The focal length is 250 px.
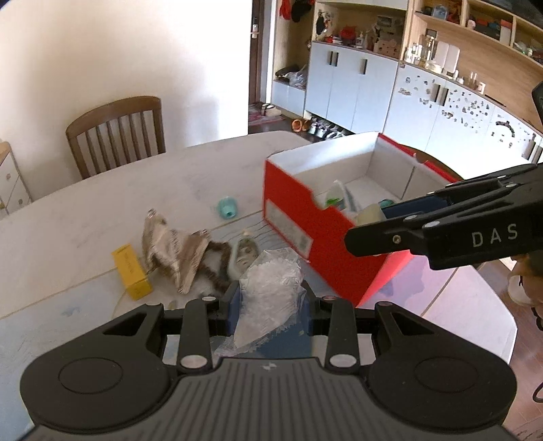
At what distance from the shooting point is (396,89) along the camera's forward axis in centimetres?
159.7

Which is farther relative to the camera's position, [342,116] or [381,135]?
[342,116]

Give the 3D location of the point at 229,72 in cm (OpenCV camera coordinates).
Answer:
(-20.2, -79.3, 113.3)

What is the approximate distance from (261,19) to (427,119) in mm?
2184

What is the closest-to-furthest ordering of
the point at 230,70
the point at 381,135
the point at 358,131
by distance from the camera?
the point at 381,135 < the point at 230,70 < the point at 358,131

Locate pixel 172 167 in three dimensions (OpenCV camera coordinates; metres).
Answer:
(-0.208, -0.126, 0.510)

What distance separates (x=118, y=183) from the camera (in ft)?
1.51

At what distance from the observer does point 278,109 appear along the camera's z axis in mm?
2873

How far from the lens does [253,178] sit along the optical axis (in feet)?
1.62

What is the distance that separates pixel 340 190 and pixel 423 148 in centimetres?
176.7

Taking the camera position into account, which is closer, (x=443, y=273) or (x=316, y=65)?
(x=443, y=273)

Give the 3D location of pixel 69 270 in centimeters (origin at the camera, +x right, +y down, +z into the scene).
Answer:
(-30.8, 6.8, 29.9)

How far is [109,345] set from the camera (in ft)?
0.19

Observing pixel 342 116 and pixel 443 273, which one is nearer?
pixel 443 273

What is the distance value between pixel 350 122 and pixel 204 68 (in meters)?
1.55

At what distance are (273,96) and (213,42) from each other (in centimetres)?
203.7

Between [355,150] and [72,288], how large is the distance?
0.54 metres

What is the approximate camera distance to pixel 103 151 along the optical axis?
926 mm

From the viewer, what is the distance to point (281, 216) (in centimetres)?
35.9

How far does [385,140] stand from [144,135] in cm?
100.6

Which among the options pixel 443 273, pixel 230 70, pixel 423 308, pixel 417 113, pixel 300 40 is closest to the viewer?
pixel 423 308

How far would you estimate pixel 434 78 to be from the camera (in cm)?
129.9

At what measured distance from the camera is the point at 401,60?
1444 millimetres
